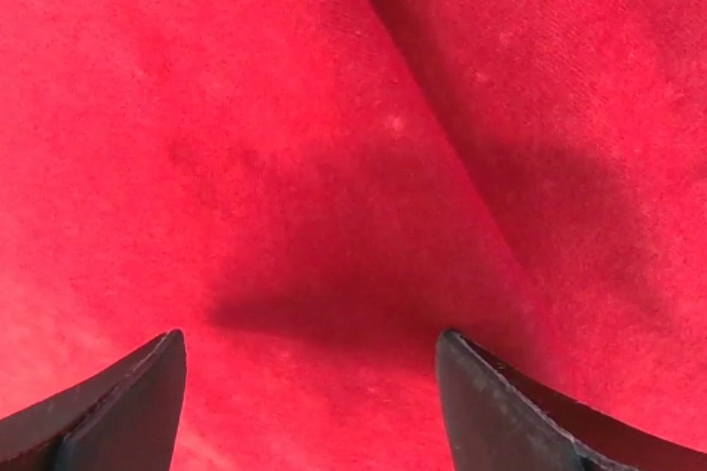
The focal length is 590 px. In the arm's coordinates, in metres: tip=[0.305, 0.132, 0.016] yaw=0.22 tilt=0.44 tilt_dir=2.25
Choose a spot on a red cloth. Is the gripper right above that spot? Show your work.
Red cloth: at (309, 142)
Going straight down, the gripper lands at: (315, 332)
Error right in the picture ≈ -0.001 m
Error up in the picture ≈ 0.051 m
Picture right, in the arm's axes = (cos(yaw), sin(yaw)) = (cos(0.22), sin(0.22)) = (0.976, 0.218)
Picture up, in the arm's axes = (-sin(yaw), cos(yaw)) = (-0.218, 0.976)
Move = error right · picture right + error up · picture up = -0.001 · (0.976, 0.218) + 0.051 · (-0.218, 0.976) = (-0.012, 0.050) m
Target = tip + move = (0.305, 0.132) + (-0.012, 0.050) = (0.293, 0.182) m
Length of the move = √((-0.012)² + 0.050²) = 0.051 m
Lined up (within 0.02 m)? 0.051 ≥ 0.02, so no
